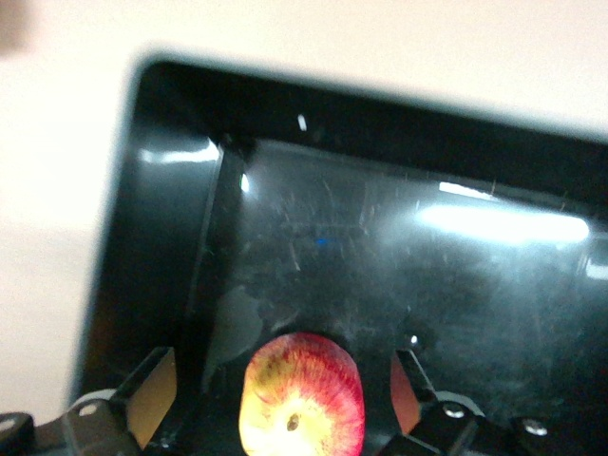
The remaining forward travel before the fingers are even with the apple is 0.9 cm.
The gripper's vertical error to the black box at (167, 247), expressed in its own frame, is 5.0 cm up.
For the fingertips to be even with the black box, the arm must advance 4.4 cm.
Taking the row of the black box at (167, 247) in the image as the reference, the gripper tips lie below it.
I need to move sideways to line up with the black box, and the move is 6.7 cm to the left.
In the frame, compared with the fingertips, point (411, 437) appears lower.
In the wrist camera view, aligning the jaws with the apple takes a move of 0.8 cm to the right and 1.8 cm down.
